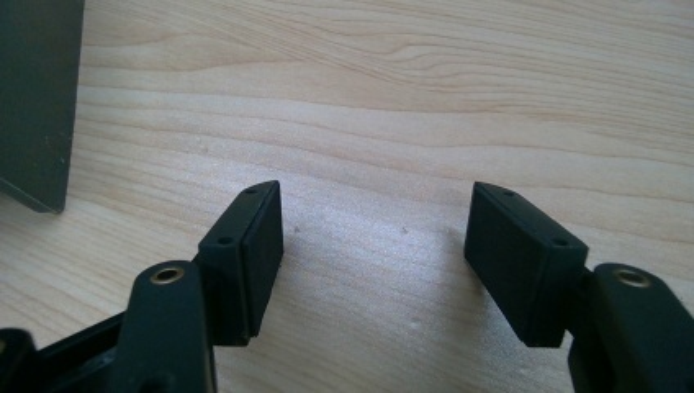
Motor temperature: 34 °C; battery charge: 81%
Q: Based on this photo, what's the distance between the surface at (477, 305) and the point at (36, 99) in inches? Answer in JSON.
A: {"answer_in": 5.9}
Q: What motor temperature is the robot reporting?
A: 34 °C
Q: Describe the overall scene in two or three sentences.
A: Two black gripper fingers reach in from the lower part of the view, held apart above a pale wood-grain surface. Nothing is between them. Part of a dark, flat-sided object shows at the upper left.
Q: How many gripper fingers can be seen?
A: Two fingers
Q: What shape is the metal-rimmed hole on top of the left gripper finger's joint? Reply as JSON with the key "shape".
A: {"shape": "round"}
